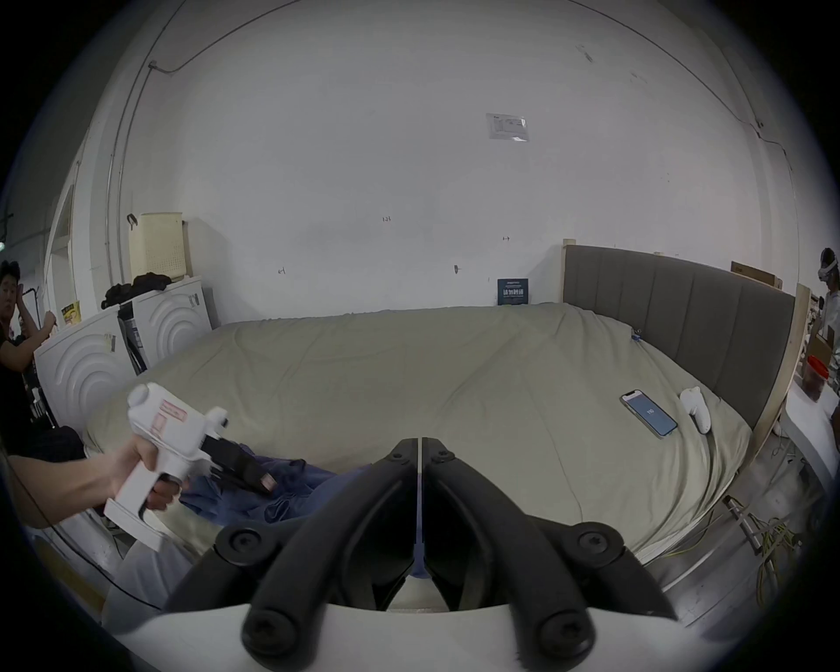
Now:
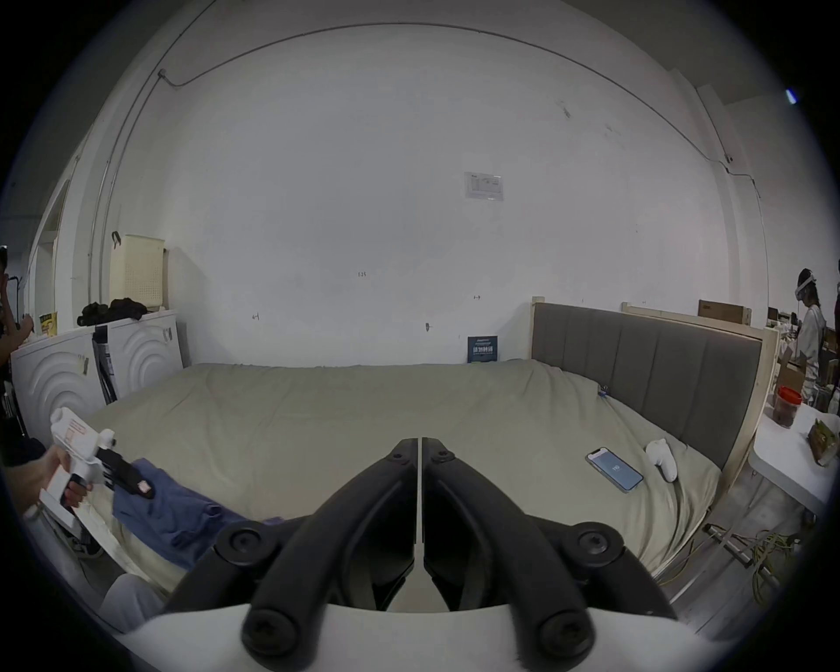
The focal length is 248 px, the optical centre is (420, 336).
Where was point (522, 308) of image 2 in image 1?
[552, 250]
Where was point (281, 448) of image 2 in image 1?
[310, 390]
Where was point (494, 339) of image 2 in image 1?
[524, 281]
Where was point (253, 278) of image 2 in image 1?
[275, 234]
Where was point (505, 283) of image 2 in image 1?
[534, 225]
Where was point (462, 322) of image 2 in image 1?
[491, 264]
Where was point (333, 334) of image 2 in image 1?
[360, 282]
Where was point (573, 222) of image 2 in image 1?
[602, 166]
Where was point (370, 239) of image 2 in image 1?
[392, 183]
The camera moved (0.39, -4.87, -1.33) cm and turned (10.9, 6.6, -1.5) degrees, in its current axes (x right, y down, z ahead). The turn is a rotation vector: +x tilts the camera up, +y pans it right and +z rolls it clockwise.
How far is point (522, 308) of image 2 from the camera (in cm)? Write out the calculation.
Match in image 1: (552, 250)
Lens distortion: too large to triangulate
Depth by eye ≈ 133.4 cm
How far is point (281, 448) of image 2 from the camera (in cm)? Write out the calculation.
Match in image 1: (310, 390)
Lens distortion: too large to triangulate
Depth by eye ≈ 50.5 cm
